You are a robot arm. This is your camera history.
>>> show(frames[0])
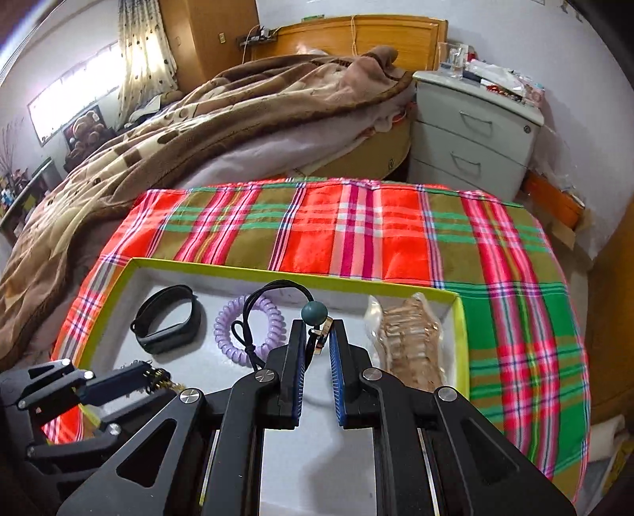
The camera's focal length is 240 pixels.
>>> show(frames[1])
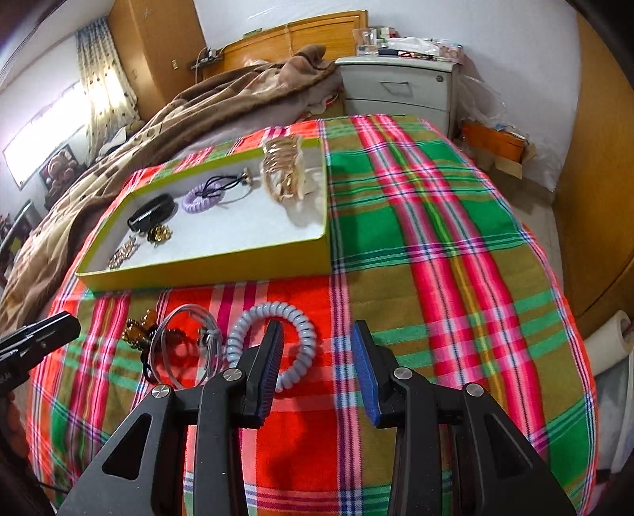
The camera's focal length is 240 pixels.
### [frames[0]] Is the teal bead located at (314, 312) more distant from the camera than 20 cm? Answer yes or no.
No.

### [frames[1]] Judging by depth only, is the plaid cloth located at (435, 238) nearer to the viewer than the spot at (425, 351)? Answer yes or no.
No.

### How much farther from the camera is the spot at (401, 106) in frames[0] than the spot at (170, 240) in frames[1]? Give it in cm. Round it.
43 cm.

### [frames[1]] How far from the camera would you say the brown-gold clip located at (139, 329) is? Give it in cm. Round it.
Around 12 cm.

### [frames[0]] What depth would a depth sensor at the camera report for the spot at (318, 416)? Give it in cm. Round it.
Around 13 cm.

